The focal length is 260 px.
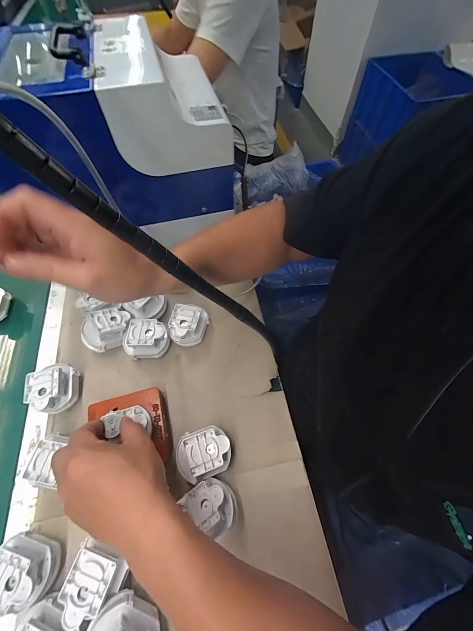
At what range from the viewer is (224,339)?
0.444 m

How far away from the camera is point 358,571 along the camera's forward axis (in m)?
0.444

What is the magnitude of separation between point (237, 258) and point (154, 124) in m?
0.194

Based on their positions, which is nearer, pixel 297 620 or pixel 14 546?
pixel 297 620

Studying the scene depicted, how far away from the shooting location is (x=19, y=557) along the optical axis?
0.273 metres

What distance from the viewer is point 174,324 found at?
41.2 cm

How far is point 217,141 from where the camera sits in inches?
14.35

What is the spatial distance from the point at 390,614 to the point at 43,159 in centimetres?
69.0

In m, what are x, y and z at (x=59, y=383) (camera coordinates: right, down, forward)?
(-0.252, 0.098, 0.368)

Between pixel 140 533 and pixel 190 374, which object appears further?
pixel 190 374

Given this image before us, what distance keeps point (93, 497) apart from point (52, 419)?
232mm

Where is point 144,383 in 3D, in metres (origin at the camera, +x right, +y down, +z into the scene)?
(-0.146, 0.108, 0.414)

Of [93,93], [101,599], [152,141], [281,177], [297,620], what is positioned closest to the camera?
[297,620]

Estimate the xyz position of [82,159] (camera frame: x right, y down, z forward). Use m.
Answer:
(-0.178, -0.180, 0.299)

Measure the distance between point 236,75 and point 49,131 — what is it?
67.5cm

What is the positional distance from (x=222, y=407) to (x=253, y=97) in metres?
0.929

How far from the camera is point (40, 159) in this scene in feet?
0.428

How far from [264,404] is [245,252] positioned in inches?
9.17

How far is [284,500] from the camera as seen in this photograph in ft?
1.062

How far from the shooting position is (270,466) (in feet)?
1.160

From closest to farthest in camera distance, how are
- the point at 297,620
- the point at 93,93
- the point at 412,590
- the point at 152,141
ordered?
the point at 297,620
the point at 93,93
the point at 152,141
the point at 412,590

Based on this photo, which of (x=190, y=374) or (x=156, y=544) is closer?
(x=156, y=544)

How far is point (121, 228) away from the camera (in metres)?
0.173
